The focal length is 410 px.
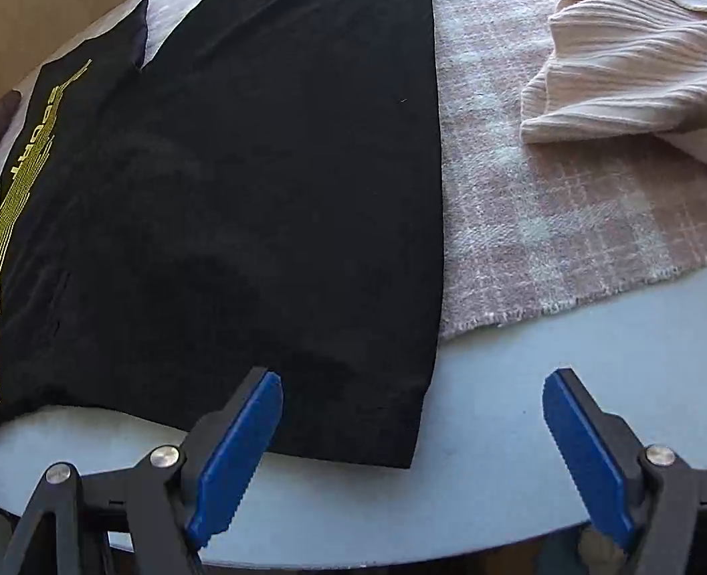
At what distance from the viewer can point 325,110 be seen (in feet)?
0.694

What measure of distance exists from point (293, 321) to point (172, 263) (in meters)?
0.078

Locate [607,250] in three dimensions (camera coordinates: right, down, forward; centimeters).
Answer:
(10.4, -1.4, 14.7)

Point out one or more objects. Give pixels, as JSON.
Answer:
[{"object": "window-side table", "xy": [644, 405]}]

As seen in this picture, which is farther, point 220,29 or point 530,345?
point 220,29

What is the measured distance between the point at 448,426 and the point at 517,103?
0.514 feet

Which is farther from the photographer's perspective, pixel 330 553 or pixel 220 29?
pixel 220 29

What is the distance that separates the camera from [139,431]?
0.603ft

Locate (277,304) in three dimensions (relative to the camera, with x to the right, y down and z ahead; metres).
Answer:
(-0.033, 0.008, 0.178)

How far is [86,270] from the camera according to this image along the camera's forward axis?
228mm

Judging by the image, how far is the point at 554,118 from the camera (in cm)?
16.3

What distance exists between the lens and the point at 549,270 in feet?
0.502

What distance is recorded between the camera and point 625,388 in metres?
0.130

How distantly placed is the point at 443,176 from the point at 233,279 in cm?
10.9

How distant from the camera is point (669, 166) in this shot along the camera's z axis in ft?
0.487

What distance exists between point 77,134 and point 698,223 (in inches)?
17.09

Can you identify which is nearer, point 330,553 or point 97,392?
point 330,553

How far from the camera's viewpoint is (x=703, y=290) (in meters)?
0.128
